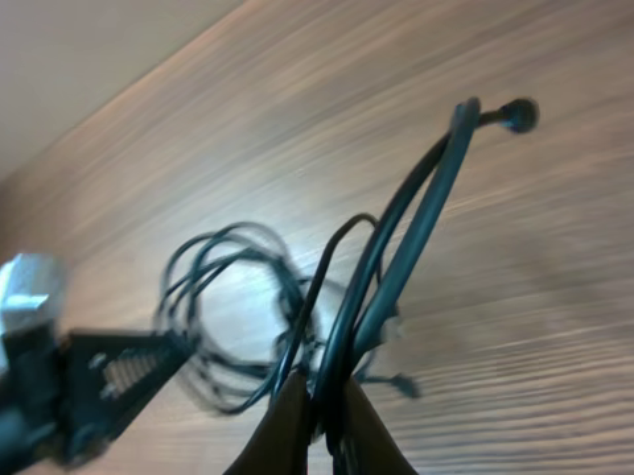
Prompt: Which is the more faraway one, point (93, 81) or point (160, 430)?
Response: Between point (93, 81) and point (160, 430), the greater distance from the camera belongs to point (93, 81).

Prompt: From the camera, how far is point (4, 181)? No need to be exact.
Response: From the viewpoint of this photo, point (4, 181) is 89 centimeters away.

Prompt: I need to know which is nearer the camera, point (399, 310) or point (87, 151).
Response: Of point (399, 310) and point (87, 151), the lower depth value goes to point (399, 310).

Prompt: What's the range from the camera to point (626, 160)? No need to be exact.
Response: Point (626, 160) is at a depth of 32 centimeters.

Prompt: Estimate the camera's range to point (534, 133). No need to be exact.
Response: The camera's distance to point (534, 133) comes out to 36 centimeters.

